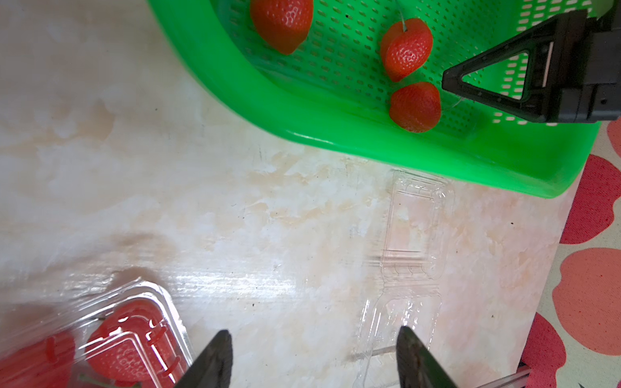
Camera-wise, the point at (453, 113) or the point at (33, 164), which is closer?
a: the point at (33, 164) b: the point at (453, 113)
a
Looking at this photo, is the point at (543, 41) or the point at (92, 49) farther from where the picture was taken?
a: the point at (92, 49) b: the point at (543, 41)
b
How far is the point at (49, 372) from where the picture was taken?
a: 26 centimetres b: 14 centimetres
b
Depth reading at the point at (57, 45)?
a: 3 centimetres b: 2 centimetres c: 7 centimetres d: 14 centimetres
d
